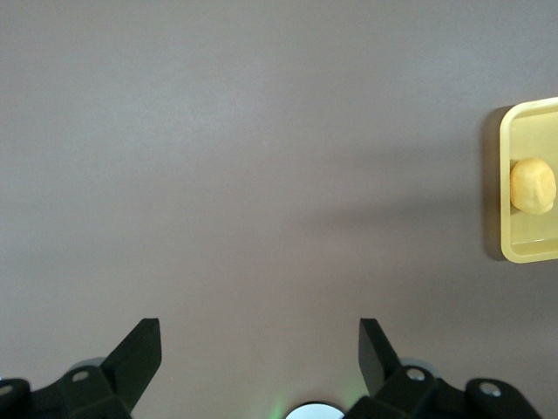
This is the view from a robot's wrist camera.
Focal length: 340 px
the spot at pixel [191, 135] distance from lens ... 21.8 inches.
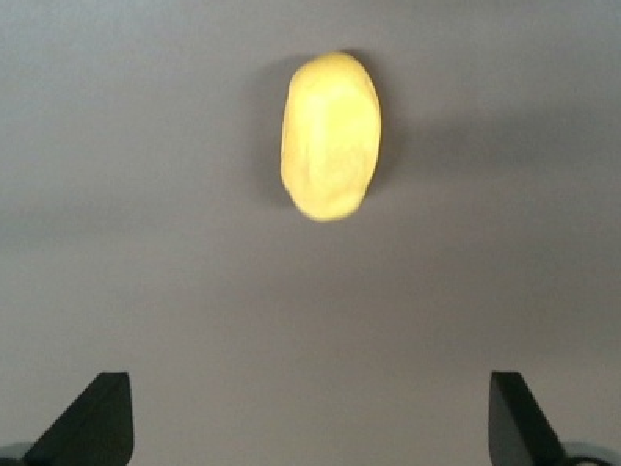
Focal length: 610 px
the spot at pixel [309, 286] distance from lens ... 15.3 inches.
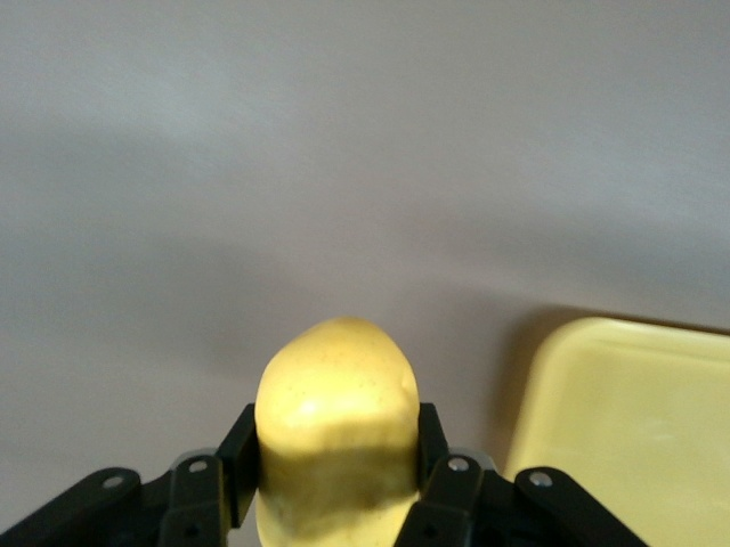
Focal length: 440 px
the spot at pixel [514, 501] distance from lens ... 4.2 inches.
